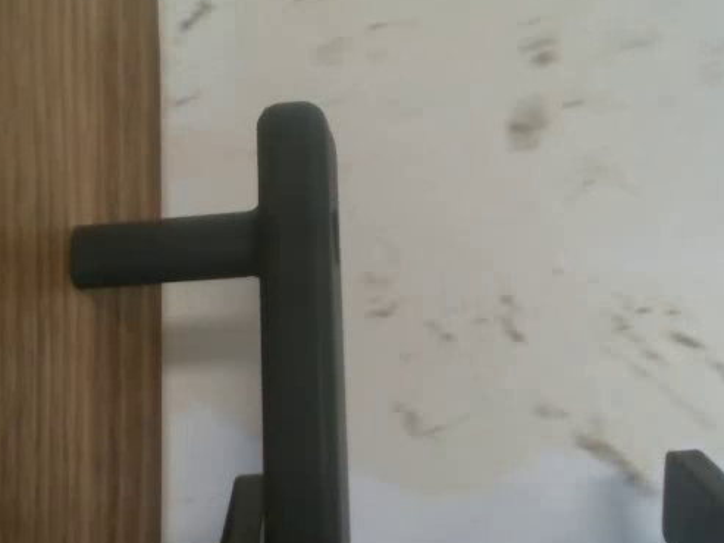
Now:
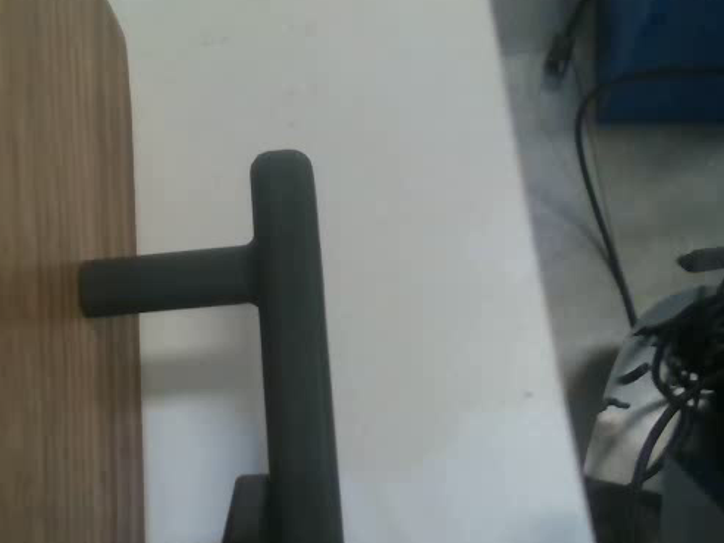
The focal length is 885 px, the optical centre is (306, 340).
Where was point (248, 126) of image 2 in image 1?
out of view
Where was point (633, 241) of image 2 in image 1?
out of view
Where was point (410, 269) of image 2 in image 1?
out of view
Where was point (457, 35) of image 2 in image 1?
out of view
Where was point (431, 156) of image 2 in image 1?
out of view
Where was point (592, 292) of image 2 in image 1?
out of view
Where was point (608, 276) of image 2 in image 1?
out of view
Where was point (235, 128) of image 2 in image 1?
out of view
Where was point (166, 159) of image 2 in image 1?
out of view
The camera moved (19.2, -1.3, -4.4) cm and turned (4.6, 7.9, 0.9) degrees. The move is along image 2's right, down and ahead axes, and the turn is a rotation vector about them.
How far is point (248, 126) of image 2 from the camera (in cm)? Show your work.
Same point in image 1: out of view, so can't triangulate
Depth by eye: about 29.1 cm
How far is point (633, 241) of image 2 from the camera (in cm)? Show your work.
Same point in image 1: out of view, so can't triangulate
Depth by eye: about 91.0 cm
